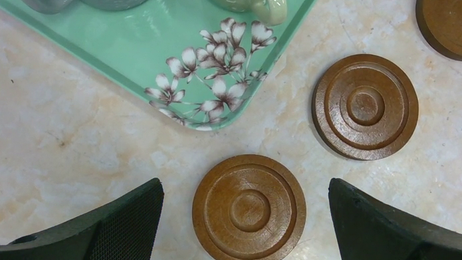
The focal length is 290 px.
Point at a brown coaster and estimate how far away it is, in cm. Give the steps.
Position in the image: (249, 200)
Edge pixels: (193, 212), (305, 212)
Span in pixels = 305 - 193 = 112 px
True span ~ 10.8 cm
Depth = focal length * true span / span in pixels = 290 * 10.8 / 112 = 28.0 cm
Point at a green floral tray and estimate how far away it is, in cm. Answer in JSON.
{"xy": [190, 54], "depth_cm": 28.8}
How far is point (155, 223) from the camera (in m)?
0.139
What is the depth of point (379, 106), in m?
0.295
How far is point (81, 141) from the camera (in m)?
0.279
